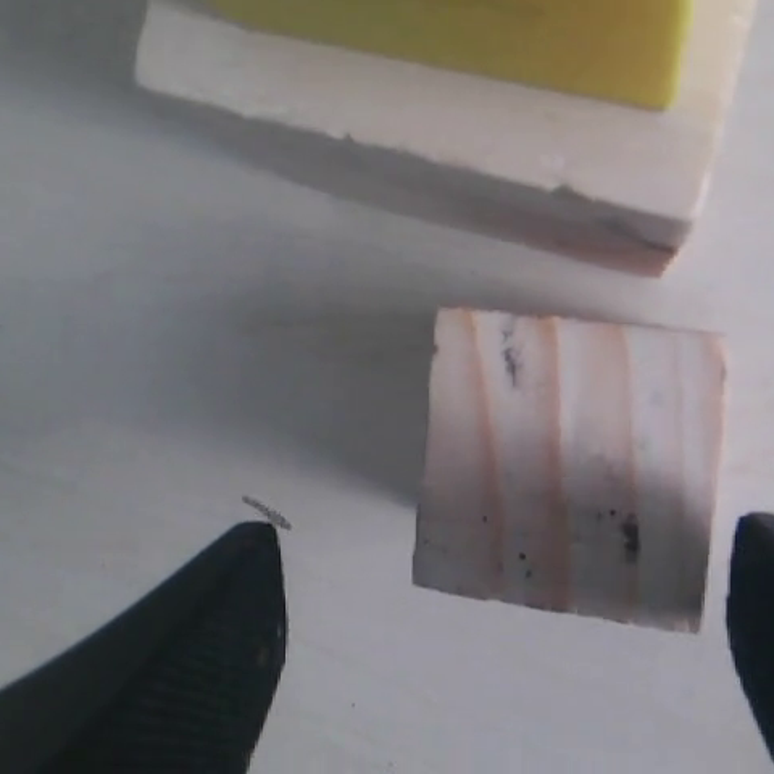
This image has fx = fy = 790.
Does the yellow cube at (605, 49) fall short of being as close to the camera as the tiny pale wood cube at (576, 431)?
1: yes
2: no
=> 2
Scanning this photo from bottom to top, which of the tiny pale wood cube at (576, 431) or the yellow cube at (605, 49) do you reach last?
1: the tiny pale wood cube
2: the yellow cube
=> 2
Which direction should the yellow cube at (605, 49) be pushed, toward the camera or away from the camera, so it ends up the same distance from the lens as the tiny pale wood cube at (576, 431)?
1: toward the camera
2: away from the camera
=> 2
